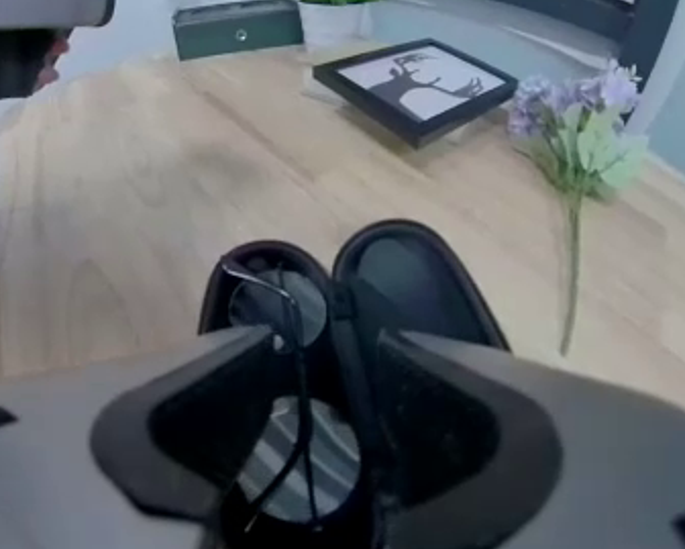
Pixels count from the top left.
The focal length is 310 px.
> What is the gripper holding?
Nothing, its jaws are open
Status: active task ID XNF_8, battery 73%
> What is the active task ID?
XNF_8
> What is the Euclidean distance between the spot at (414,286) and the surface at (160,180)? [cm] Leave out the unit.
24
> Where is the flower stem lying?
It is lying on a light wooden table.
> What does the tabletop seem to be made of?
Light-coloured wood
